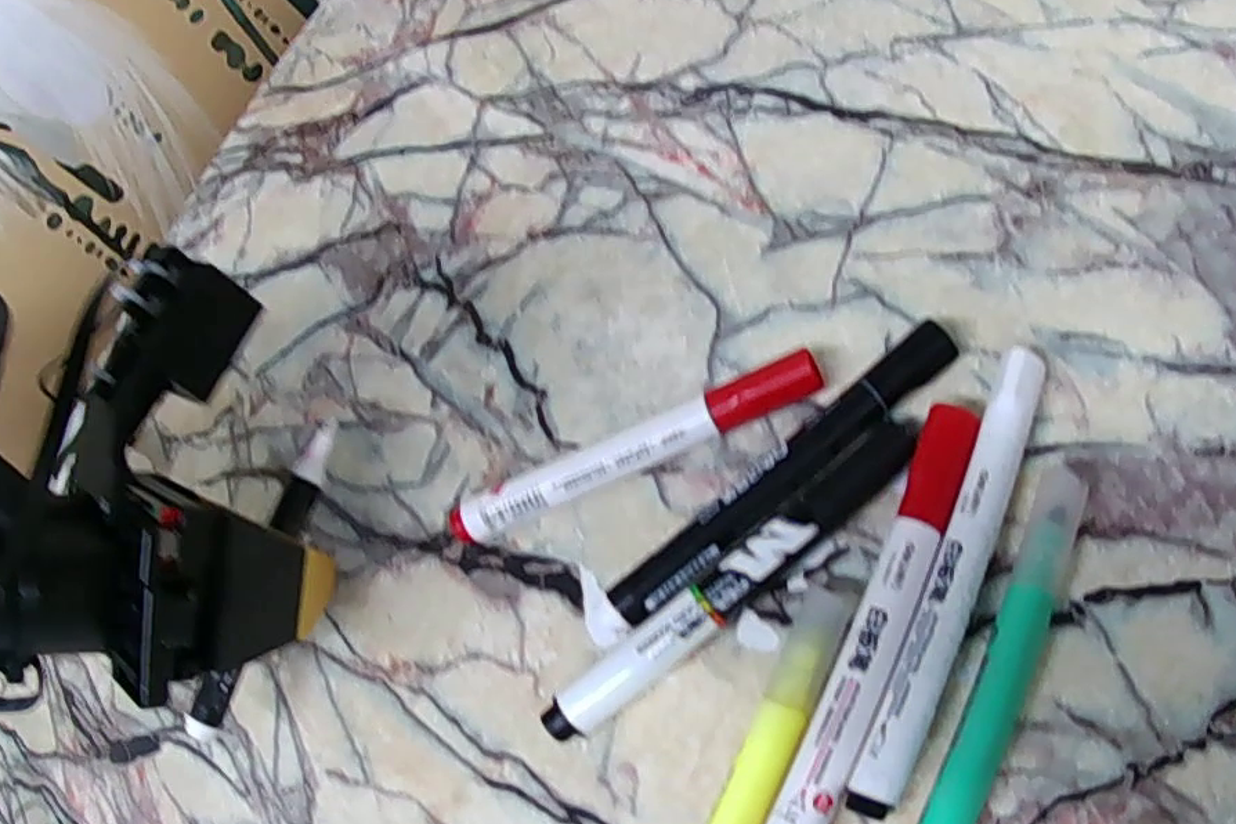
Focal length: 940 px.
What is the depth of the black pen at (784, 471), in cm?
29.7
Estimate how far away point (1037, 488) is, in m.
0.25
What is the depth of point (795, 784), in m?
0.24
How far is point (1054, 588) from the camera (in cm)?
23.4
